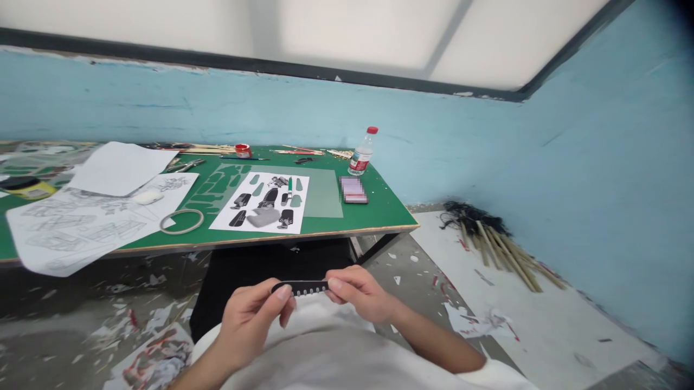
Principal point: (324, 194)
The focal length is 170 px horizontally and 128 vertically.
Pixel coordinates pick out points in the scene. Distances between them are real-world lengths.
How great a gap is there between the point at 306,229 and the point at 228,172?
0.396 meters

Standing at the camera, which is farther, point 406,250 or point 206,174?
point 406,250

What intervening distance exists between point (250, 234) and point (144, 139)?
737 mm

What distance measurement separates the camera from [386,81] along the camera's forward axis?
668 mm

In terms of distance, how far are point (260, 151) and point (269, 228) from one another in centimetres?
48.5

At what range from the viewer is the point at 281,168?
63.8 cm

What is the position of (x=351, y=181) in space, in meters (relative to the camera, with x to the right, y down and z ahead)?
(0.098, -0.062, 0.614)

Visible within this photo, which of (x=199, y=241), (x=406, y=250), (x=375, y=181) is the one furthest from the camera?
(x=406, y=250)

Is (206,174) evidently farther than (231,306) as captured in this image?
Yes

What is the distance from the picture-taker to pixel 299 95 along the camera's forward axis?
666mm

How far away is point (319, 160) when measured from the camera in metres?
0.725

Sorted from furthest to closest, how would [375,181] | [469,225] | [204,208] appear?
[469,225]
[375,181]
[204,208]

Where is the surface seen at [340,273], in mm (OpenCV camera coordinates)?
(22, 139, 226)

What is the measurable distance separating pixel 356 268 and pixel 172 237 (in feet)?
1.321

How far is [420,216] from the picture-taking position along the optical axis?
1538 mm

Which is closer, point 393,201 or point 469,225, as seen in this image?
point 393,201

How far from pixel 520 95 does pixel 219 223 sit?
1444 mm

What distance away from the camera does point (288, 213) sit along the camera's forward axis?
1.531ft

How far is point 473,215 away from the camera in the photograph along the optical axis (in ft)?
4.903

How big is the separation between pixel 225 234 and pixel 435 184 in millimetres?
1487

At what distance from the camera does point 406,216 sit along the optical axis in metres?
0.501

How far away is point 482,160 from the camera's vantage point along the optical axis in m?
1.116

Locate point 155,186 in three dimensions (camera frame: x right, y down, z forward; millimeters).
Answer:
(-491, -31, 496)
